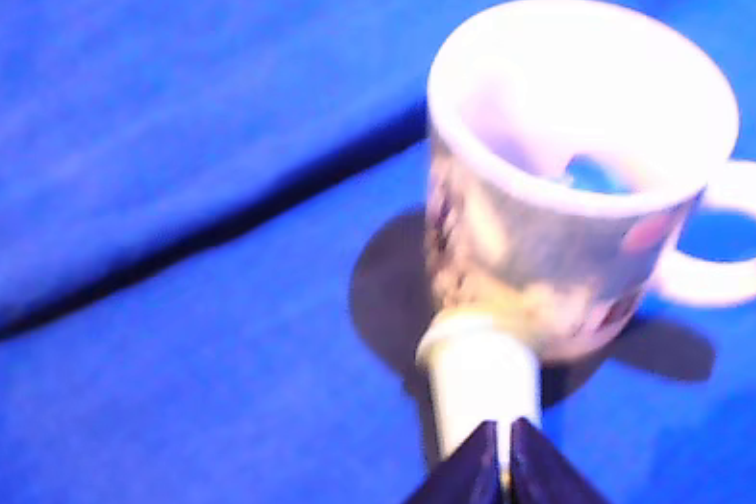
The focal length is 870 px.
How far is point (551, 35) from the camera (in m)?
0.259
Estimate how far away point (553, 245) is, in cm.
22.0
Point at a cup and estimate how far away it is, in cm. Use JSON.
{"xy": [545, 81], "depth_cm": 26.8}
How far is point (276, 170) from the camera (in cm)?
28.1
